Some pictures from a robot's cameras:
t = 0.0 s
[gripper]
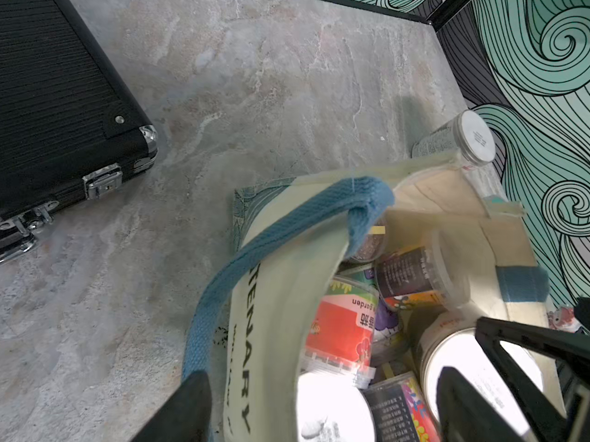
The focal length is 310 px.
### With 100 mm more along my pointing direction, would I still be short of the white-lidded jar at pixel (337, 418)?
no

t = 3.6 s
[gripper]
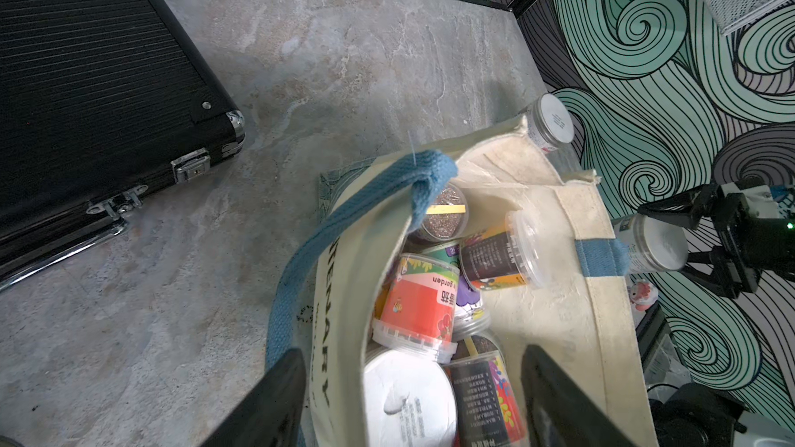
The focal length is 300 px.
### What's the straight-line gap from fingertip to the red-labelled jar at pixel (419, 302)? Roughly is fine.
142 mm

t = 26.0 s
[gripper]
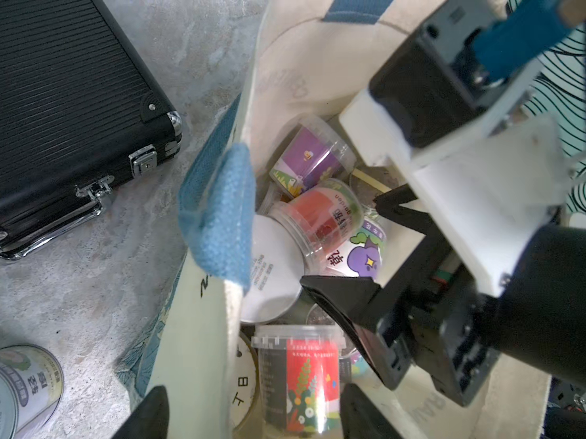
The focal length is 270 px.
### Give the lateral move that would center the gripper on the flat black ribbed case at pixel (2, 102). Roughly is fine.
left by 207 mm

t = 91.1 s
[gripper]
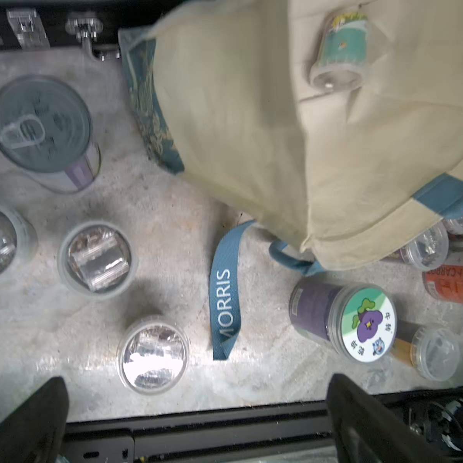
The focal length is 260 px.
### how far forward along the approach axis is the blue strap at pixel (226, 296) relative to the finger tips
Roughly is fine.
194 mm

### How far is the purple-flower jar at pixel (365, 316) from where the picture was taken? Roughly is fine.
279 mm

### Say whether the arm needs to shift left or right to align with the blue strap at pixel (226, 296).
right

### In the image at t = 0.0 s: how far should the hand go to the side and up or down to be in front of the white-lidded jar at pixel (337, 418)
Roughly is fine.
right by 10 mm / down by 141 mm

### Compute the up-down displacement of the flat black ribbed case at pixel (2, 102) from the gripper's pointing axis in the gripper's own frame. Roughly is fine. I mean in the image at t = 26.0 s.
up by 86 mm

